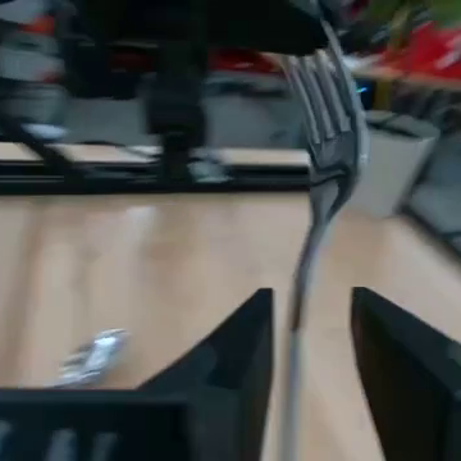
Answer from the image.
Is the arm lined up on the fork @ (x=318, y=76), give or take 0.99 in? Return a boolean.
False
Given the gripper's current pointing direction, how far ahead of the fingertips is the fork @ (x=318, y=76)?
Roughly 2.7 cm.
